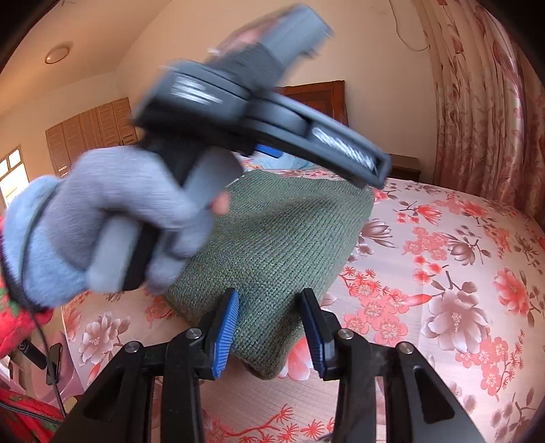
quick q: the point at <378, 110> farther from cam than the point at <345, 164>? Yes.
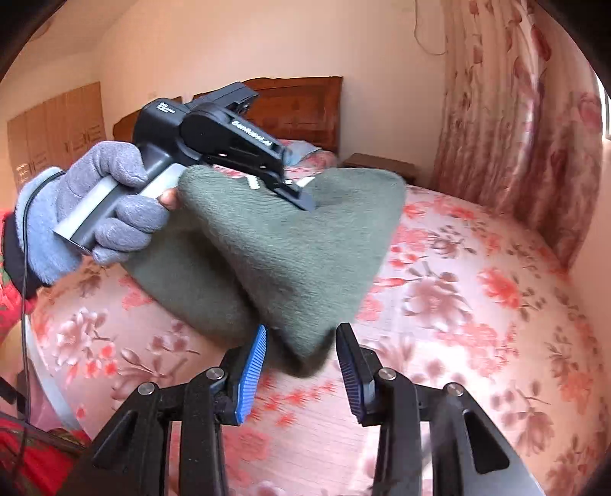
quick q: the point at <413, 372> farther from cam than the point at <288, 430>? Yes.
